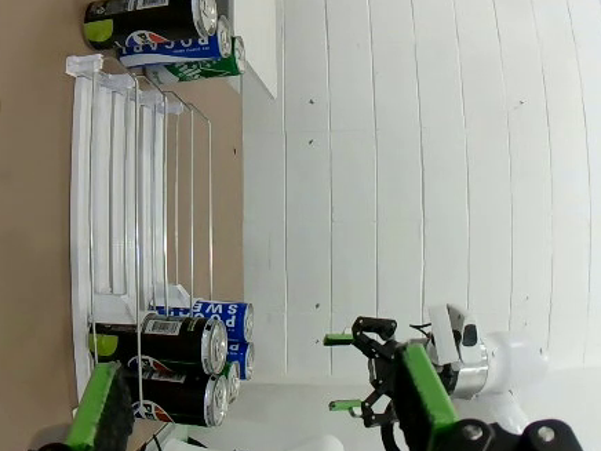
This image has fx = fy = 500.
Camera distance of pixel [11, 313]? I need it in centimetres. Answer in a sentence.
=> From where the picture was taken, pixel [11, 313] is about 37.0 cm away.
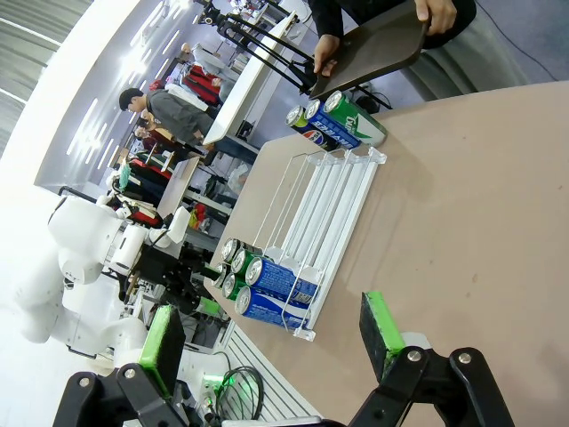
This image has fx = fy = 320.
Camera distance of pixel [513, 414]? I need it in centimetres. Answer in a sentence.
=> From where the picture was taken, pixel [513, 414] is about 23.8 cm away.
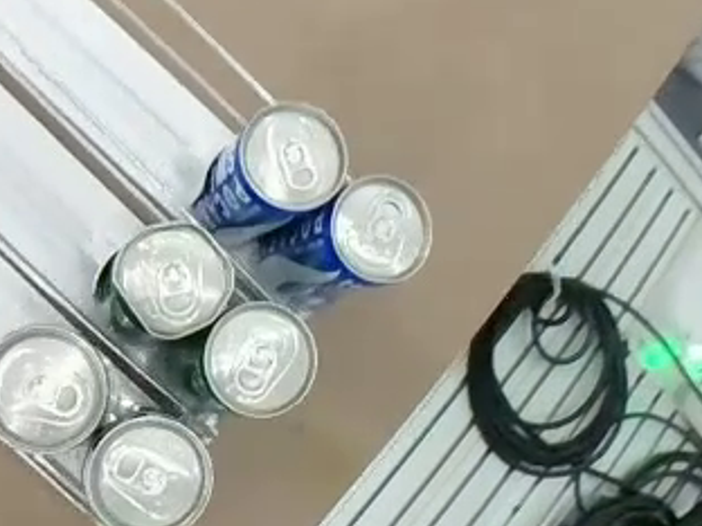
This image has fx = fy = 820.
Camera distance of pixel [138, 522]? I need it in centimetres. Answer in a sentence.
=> From where the picture was taken, pixel [138, 522] is about 32.5 cm away.
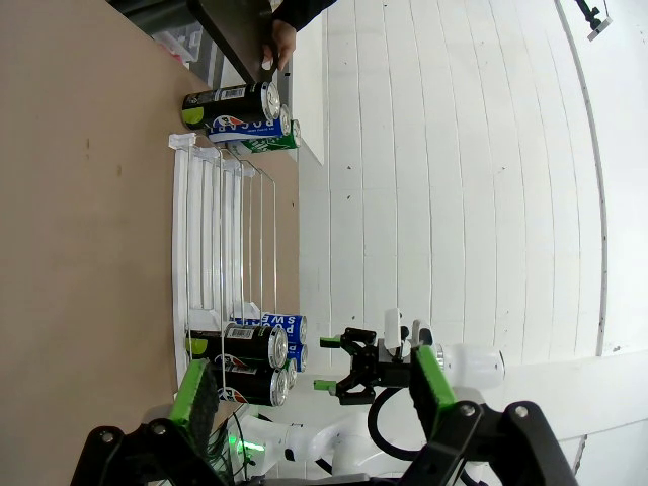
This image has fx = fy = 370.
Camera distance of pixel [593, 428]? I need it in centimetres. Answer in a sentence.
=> From where the picture was taken, pixel [593, 428] is about 169.9 cm away.
